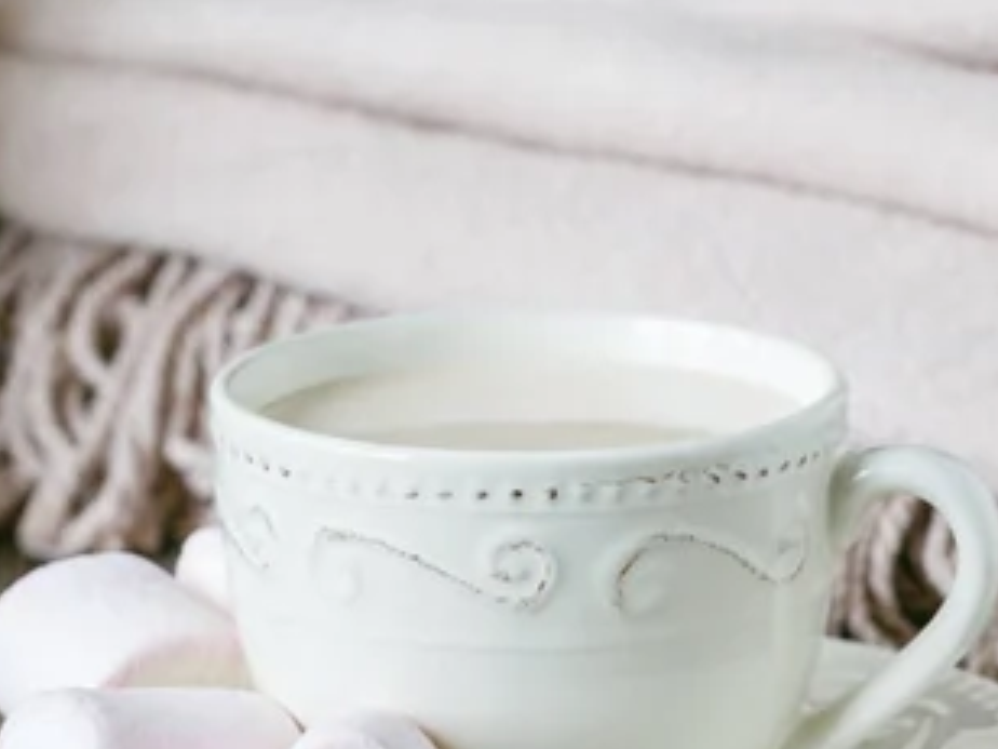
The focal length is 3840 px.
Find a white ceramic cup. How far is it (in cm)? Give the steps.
Location: (568, 562)
Endpoints: (218, 491), (970, 640)
Apparent span = sqrt((970 - 218)**2 + (640 - 491)**2) = 767 px
True span ~ 11.0 cm
Depth = focal length * true span / apparent span = 3840 * 11.0 / 767 = 55.1 cm
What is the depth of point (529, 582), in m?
0.536
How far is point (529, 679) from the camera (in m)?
0.542
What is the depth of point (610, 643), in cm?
54.1
